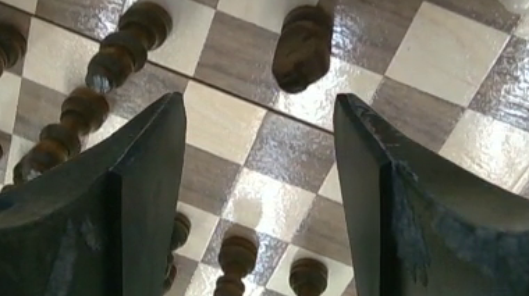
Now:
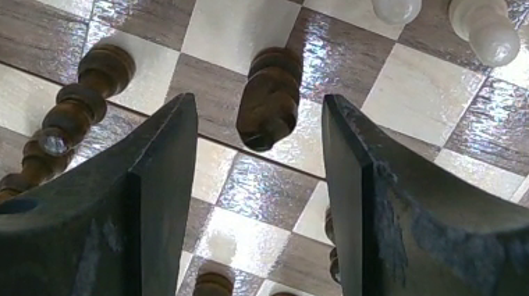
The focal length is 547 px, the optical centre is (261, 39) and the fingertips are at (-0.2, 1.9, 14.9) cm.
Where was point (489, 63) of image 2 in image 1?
[515, 12]
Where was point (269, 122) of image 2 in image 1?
[304, 65]
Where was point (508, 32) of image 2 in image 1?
out of view
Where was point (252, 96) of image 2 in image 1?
[287, 44]
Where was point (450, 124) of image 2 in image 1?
[475, 84]
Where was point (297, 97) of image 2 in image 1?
[329, 48]
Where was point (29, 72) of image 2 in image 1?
[71, 30]
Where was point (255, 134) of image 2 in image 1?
[291, 74]
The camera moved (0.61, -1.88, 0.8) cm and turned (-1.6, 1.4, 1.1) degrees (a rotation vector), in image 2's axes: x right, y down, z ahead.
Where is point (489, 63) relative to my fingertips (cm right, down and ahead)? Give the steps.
Same point in image 1: (515, 12)
Lens distortion: small
With the camera's turn undone = (515, 12) rotated by (1.6, -1.4, -1.1) degrees = (499, -8)
Parallax in y = -8 − 63 = -71 px
Pixels from centre = -8 − 39 = -47 px
Depth = (focal length × move down − pixels from centre × move ahead) ÷ parallax = (547 × (-1.88) − (-47) × 0.8) ÷ (-71) = (-1028.36 − (-37.6)) ÷ (-71) = -990.76 ÷ (-71) = 14.0 cm
Right of the camera = (x − centre x) × depth ÷ focal length = (489 − 261) × 14.0 ÷ 547 = 5.8 cm
Down from the camera = (y − centre y) × depth ÷ focal length = (63 − 39) × 14.0 ÷ 547 = 0.6 cm
From the fingertips = (right, down, depth) − fingertips = (5.8, 0.6, 14.0) − (-0.2, 1.9, 14.9) = (6.0, -1.3, -0.9) cm
Would closing now pinch that exact spot? no
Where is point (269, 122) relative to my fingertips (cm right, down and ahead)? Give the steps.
Same point in image 1: (304, 65)
Lens distortion: small
With the camera's turn undone = (304, 65) rotated by (1.6, -1.4, -1.1) degrees = (291, 49)
Parallax in y = 49 − 122 = -73 px
Pixels from centre = 49 − 39 = 10 px
Depth = (focal length × move down − pixels from centre × move ahead) ÷ parallax = (547 × (-1.88) − 10 × 0.8) ÷ (-73) = (-1028.36 − 8) ÷ (-73) = -1036.36 ÷ (-73) = 14.2 cm
Right of the camera = (x − centre x) × depth ÷ focal length = (269 − 261) × 14.2 ÷ 547 = 0.2 cm
Down from the camera = (y − centre y) × depth ÷ focal length = (122 − 39) × 14.2 ÷ 547 = 2.2 cm
From the fingertips = (right, down, depth) − fingertips = (0.2, 2.2, 14.2) − (-0.2, 1.9, 14.9) = (0.4, 0.3, -0.7) cm
Would closing now pinch that exact spot? yes
